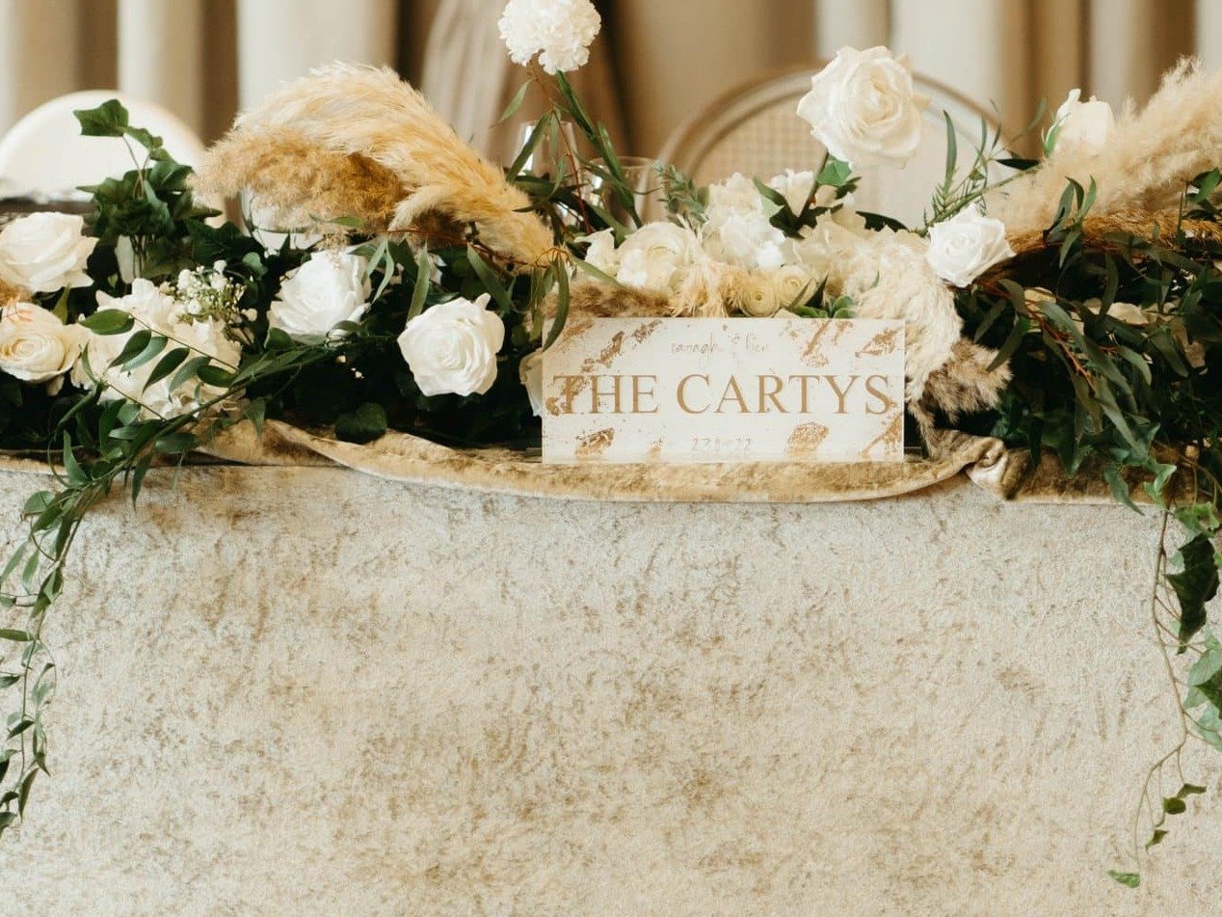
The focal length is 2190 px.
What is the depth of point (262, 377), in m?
1.712
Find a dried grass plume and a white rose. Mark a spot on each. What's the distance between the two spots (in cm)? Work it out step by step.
Dried grass plume: pixel (371, 159), depth: about 165.0 cm
White rose: pixel (865, 107), depth: about 172.6 cm
Offset across the image: about 38.1 cm
Depth offset = 172.6 - 165.0 = 7.6 cm
Distance = sqrt(offset across the image^2 + depth offset^2) = sqrt(38.1^2 + 7.6^2) = 38.9 cm
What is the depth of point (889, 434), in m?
1.731
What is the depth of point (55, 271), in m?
1.805
